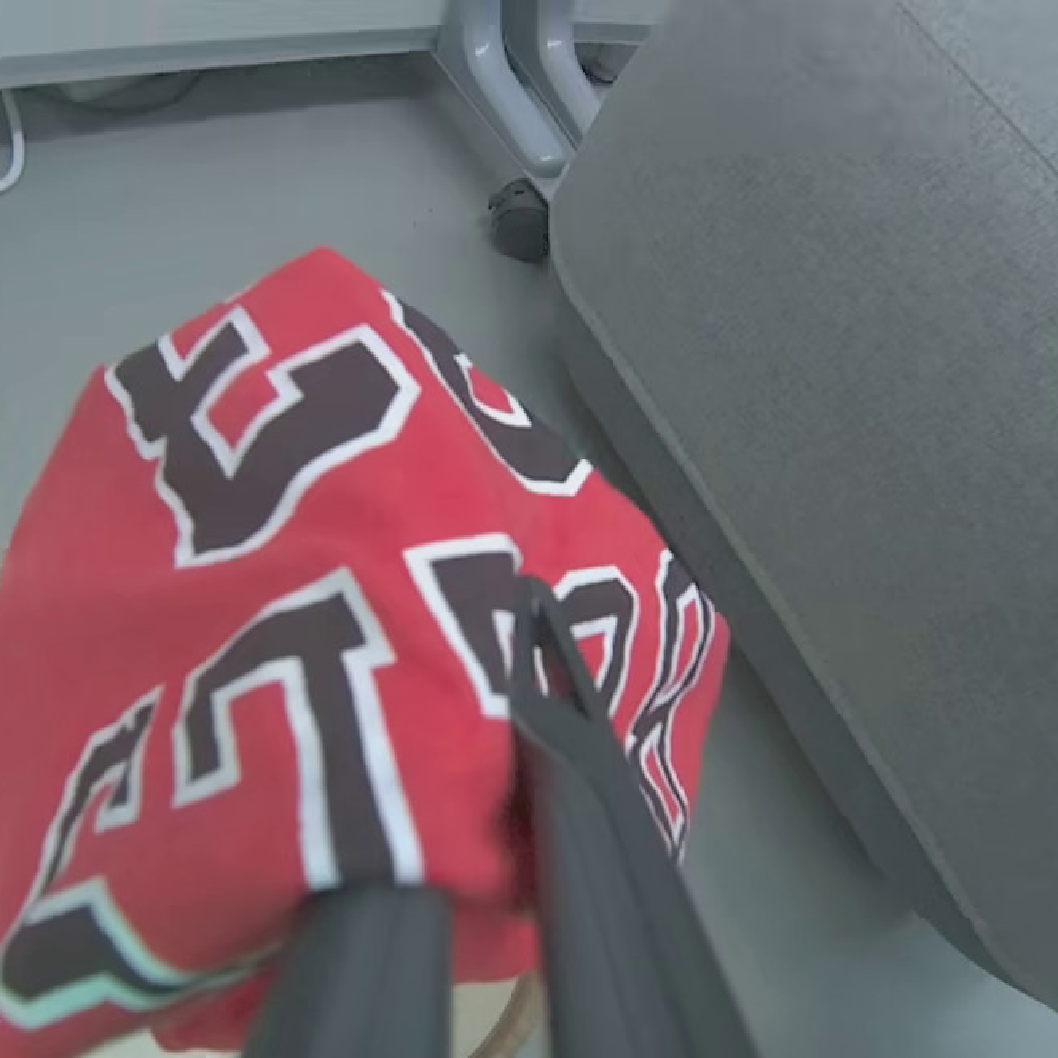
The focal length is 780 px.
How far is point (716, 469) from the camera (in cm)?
43.0
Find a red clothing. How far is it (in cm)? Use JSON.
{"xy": [238, 735], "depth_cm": 7.1}
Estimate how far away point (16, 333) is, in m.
0.48
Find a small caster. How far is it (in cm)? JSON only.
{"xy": [515, 204], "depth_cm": 63.0}
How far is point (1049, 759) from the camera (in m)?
0.32
